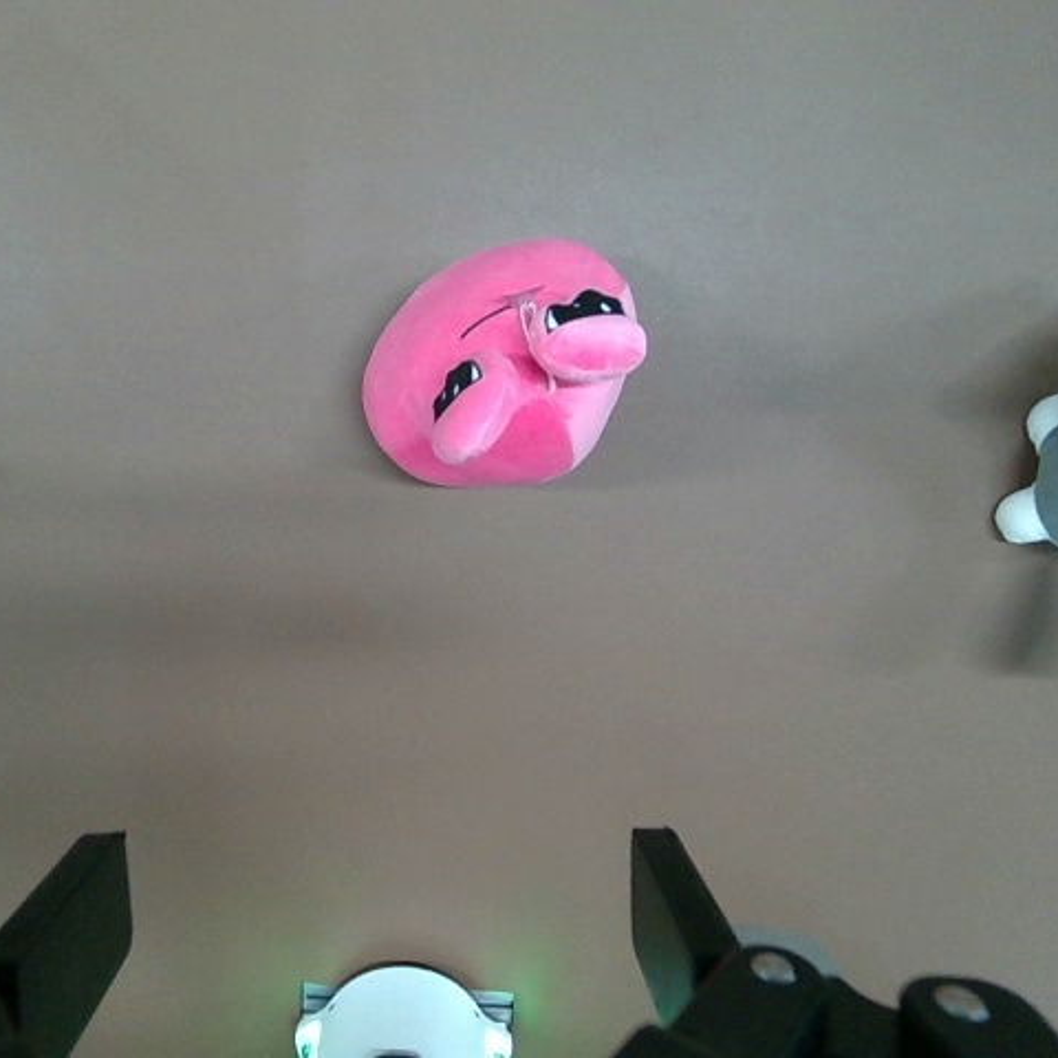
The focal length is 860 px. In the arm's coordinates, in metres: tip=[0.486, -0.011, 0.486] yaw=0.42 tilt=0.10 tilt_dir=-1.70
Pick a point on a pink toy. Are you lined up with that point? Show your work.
Pink toy: pixel (492, 380)
Going straight down, the gripper lands at: (449, 481)
Error right in the picture ≈ 0.028 m
Error up in the picture ≈ 0.080 m
Picture right, in the arm's axes = (cos(yaw), sin(yaw)) = (cos(0.42), sin(0.42)) = (0.913, 0.408)
Picture up, in the arm's axes = (-sin(yaw), cos(yaw)) = (-0.408, 0.913)
Move = error right · picture right + error up · picture up = 0.028 · (0.913, 0.408) + 0.080 · (-0.408, 0.913) = (-0.007, 0.084) m
Goal = tip + move = (0.486, -0.011) + (-0.007, 0.084) = (0.479, 0.073) m
Distance to move = √((-0.007)² + 0.084²) = 0.084 m
Lined up (within 0.02 m)? 0.084 ≥ 0.02, so no
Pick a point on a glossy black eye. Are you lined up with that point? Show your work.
Glossy black eye: pixel (591, 303)
Going straight down, the gripper lands at: (449, 481)
Error right in the picture ≈ 0.080 m
Error up in the picture ≈ 0.118 m
Picture right, in the arm's axes = (cos(yaw), sin(yaw)) = (cos(0.42), sin(0.42)) = (0.913, 0.408)
Picture up, in the arm's axes = (-sin(yaw), cos(yaw)) = (-0.408, 0.913)
Move = error right · picture right + error up · picture up = 0.080 · (0.913, 0.408) + 0.118 · (-0.408, 0.913) = (0.025, 0.140) m
Goal = tip + move = (0.486, -0.011) + (0.025, 0.140) = (0.511, 0.129) m
Distance to move = √(0.025² + 0.140²) = 0.142 m
Lined up (within 0.02 m)? 0.142 ≥ 0.02, so no
